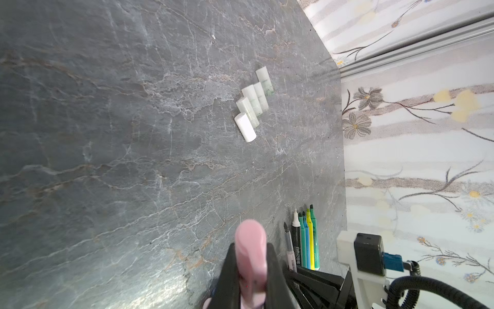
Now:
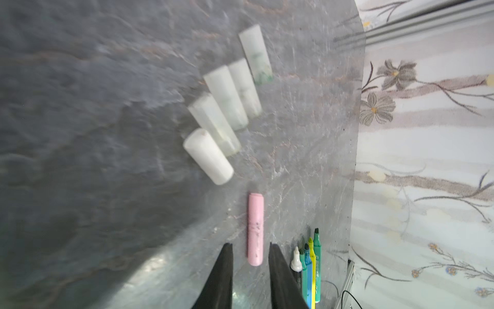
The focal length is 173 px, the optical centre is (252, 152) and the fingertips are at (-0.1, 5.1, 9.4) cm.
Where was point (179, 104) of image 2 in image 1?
[232, 101]
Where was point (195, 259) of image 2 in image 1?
[237, 182]
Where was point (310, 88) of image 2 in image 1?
[297, 103]
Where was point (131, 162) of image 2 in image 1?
[216, 122]
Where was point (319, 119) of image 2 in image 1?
[305, 124]
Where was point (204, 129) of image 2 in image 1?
[242, 112]
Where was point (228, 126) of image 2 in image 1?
[253, 112]
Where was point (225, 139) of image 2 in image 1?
[252, 118]
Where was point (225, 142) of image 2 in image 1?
[252, 120]
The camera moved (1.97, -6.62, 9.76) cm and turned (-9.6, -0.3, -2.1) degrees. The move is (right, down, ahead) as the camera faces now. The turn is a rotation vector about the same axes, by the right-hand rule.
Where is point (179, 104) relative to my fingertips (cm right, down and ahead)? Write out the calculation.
In image 1: (232, 101)
Lens distortion: small
Corrected for the turn = (232, 101) rotated by (9.6, 0.3, 2.1) degrees = (234, 67)
Shift in x = 234 - 179 = 55 px
Pixels from centre = 234 - 252 = -18 px
Depth = (focal length * move right - pixels from centre * move ahead) / shift = (173 * 1.97 - (-18) * 9.76) / 55 = (340.81 - (-175.68)) / 55 = 516.49 / 55 = 9.4 cm
Right of the camera ≈ -4.0 cm
Down from the camera ≈ -2.4 cm
Offset = (right, down, depth) - fingertips = (-4.0, -2.4, 9.4) - (-0.1, 5.1, 9.4) = (-3.9, -7.5, 0.0) cm
Between the fingers? no
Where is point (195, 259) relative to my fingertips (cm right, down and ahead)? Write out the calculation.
In image 1: (237, 182)
Lens distortion: small
Corrected for the turn = (237, 182) rotated by (9.6, 0.3, 2.1) degrees = (238, 152)
Shift in y = 152 - 259 = -107 px
Pixels from centre = 152 - 152 = 0 px
Depth = (focal length * move down - pixels from centre * move ahead) / shift = (173 * (-6.62) - 0 * 9.76) / (-107) = (-1145.26 - 0) / (-107) = -1145.26 / (-107) = 10.7 cm
Right of the camera ≈ -3.6 cm
Down from the camera ≈ 6.2 cm
Offset = (right, down, depth) - fingertips = (-3.6, 6.2, 10.7) - (-0.1, 5.1, 9.4) = (-3.5, 1.1, 1.3) cm
Between the fingers? maybe
